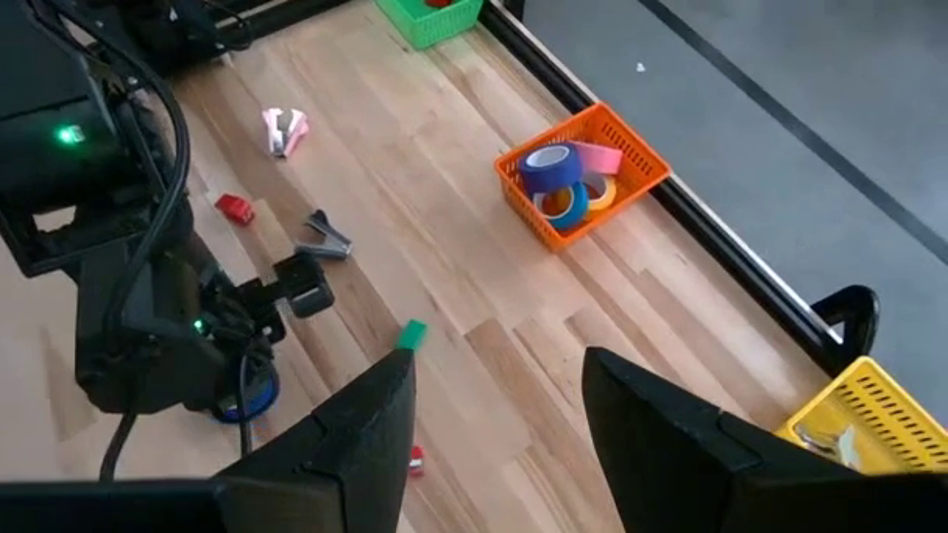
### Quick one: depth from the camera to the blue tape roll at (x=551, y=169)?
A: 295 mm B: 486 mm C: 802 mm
B

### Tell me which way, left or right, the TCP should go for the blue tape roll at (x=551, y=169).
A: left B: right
B

